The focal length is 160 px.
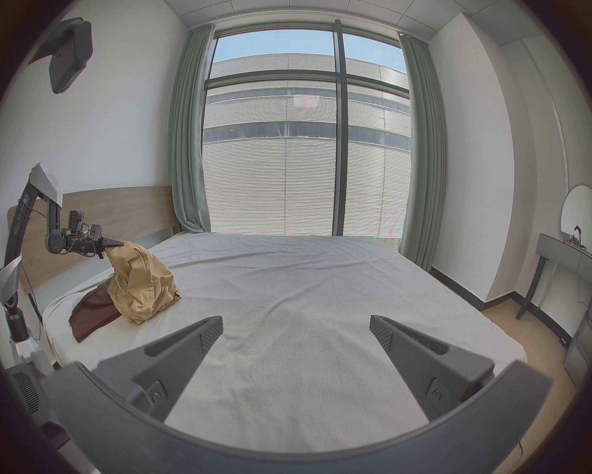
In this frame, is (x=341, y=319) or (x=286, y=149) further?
(x=286, y=149)

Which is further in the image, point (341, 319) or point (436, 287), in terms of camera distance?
point (436, 287)

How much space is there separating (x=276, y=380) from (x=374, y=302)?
1.423ft

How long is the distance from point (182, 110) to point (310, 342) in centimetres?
199.5

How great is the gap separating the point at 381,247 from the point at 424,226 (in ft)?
2.24

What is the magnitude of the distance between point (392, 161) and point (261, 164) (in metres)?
1.28

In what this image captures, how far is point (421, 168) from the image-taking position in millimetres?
1220

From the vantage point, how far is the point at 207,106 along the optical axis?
1.23 metres

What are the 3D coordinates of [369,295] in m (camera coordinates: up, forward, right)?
(-0.232, 0.584, 0.295)

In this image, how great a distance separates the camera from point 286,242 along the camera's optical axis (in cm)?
125.2

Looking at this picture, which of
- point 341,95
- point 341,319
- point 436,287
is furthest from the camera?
point 341,95

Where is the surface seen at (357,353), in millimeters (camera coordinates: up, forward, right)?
(-293, 333, 155)

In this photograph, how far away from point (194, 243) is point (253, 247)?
0.52 meters

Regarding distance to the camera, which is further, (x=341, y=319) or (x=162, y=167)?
(x=162, y=167)

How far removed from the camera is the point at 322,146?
55.09 inches

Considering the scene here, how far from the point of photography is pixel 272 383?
0.27 meters

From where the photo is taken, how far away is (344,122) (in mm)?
1239

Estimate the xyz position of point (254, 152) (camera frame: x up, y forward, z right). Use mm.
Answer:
(808, 1383, -397)

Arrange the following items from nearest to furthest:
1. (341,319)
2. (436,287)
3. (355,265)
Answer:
1. (341,319)
2. (436,287)
3. (355,265)

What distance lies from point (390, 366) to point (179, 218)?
5.827ft

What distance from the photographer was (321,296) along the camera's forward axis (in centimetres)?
58.9

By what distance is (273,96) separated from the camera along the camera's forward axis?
1249 mm

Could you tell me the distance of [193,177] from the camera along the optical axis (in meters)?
1.29
